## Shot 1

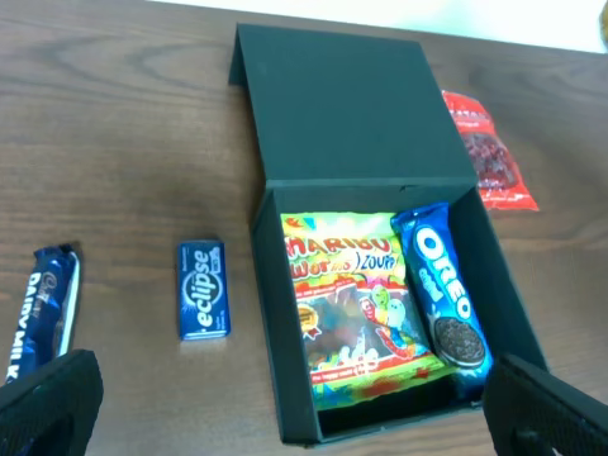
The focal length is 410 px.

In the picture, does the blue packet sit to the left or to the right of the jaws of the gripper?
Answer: Right.
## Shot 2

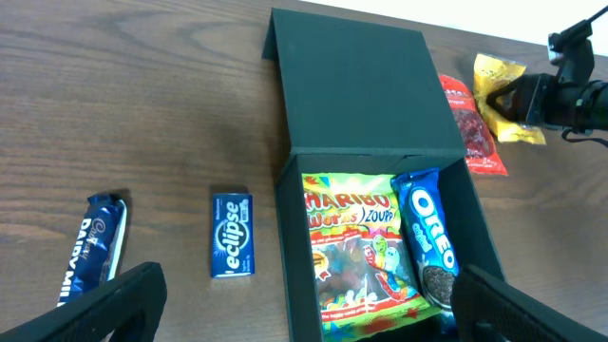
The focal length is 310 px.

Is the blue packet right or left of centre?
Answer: Right.
